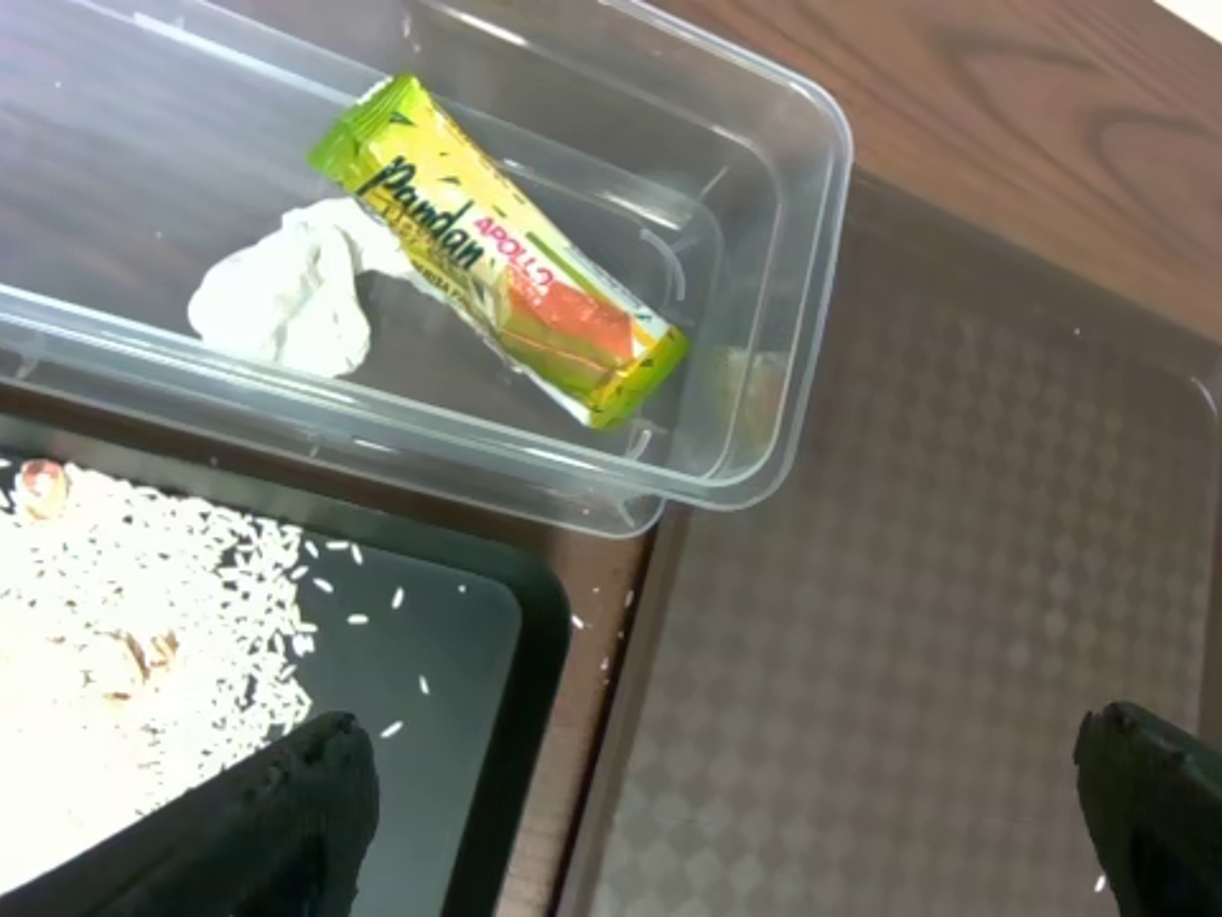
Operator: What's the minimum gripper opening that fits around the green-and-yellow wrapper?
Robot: approx. 44 mm
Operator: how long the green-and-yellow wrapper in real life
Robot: approx. 135 mm
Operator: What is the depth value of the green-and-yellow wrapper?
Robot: approx. 288 mm
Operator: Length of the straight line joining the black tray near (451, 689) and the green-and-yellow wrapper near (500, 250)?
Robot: approx. 152 mm
